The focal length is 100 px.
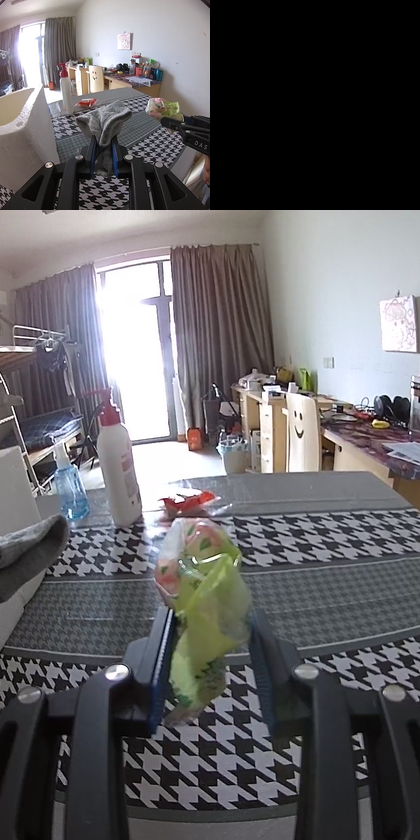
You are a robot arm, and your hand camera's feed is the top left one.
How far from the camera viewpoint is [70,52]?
3180 mm

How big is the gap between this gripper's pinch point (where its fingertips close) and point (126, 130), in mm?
193

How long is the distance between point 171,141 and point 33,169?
355 mm

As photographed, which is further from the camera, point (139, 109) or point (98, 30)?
point (98, 30)

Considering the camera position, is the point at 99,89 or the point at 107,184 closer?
the point at 107,184

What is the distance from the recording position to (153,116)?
0.589ft

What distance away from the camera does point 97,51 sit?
2.117 metres

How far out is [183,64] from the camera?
776 millimetres

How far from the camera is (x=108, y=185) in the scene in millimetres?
150

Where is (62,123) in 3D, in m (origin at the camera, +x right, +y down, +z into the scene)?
(-0.149, 0.064, 0.325)

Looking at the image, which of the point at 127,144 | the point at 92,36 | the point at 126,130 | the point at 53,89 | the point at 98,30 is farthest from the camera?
the point at 53,89

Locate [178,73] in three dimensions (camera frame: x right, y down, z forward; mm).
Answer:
(831, -370, 859)

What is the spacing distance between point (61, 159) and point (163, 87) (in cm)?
126.6

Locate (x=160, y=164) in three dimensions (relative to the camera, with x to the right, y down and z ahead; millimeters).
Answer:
(43, 45, 58)

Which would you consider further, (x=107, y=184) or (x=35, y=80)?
(x=35, y=80)

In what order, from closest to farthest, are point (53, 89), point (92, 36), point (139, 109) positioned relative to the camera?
point (139, 109) → point (92, 36) → point (53, 89)

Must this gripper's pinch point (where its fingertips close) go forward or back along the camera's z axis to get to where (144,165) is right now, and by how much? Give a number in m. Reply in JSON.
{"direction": "back", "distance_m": 0.063}

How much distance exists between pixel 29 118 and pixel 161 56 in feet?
4.364

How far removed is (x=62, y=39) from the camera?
2792mm

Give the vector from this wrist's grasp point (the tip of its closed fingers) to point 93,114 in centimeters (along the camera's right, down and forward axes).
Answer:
(-1.4, -3.2, 0.5)

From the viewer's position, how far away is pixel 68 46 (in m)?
3.041

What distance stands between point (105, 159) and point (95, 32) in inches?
102.29

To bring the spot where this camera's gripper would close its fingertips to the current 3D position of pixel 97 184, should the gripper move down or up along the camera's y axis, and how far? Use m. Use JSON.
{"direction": "down", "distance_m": 0.114}

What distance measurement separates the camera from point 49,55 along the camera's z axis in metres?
2.813

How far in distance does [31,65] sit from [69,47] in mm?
1558

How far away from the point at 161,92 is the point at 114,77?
0.638 meters

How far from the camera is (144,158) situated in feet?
0.681
